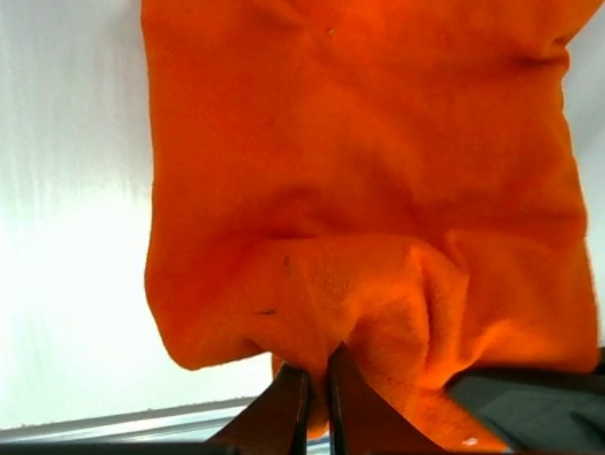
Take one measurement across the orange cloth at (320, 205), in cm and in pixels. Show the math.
True span ≈ 12.8 cm
Endpoints: (153, 205), (582, 205)
Span in pixels = 582 − 153 = 429 px
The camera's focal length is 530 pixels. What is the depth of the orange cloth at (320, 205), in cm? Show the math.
Depth = focal length × true span / span in pixels = 530 × 12.8 / 429 = 15.8 cm
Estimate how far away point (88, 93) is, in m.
0.151
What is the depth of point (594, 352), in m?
0.152
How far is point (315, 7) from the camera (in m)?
0.143
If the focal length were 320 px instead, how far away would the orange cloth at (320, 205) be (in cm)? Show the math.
Depth = focal length × true span / span in pixels = 320 × 12.8 / 429 = 9.5 cm
